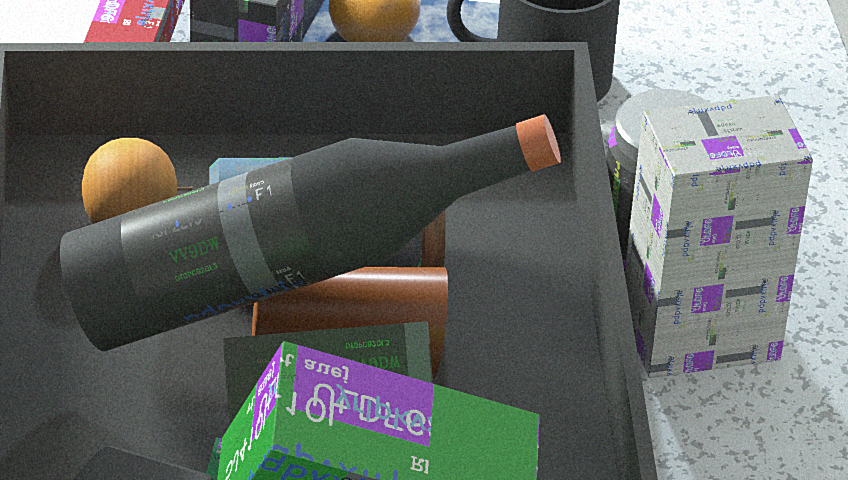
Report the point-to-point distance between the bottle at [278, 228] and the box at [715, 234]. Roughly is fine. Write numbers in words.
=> one foot
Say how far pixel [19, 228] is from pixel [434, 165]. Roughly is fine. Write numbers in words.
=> one foot
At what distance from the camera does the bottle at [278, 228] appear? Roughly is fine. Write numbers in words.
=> six feet
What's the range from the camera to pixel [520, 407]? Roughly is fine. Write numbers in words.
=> six feet
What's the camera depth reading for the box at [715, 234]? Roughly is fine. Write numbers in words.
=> six feet
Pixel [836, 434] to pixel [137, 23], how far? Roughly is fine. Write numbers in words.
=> two feet
